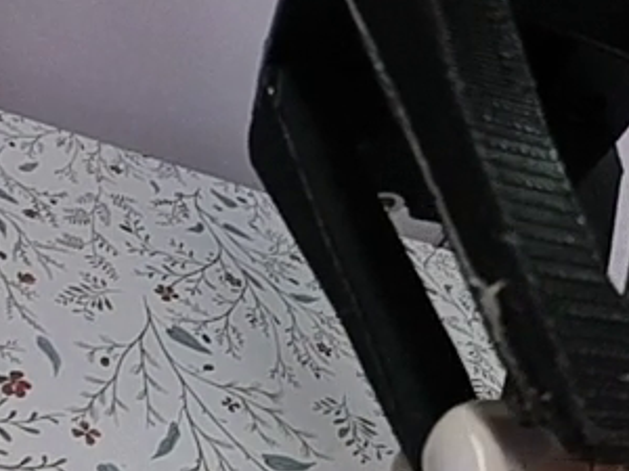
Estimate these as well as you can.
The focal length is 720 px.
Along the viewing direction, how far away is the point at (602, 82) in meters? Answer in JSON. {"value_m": 0.114}
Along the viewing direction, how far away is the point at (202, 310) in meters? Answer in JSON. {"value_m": 0.499}
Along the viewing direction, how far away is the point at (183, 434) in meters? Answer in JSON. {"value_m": 0.378}
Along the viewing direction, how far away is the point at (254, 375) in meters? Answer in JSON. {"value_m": 0.462}
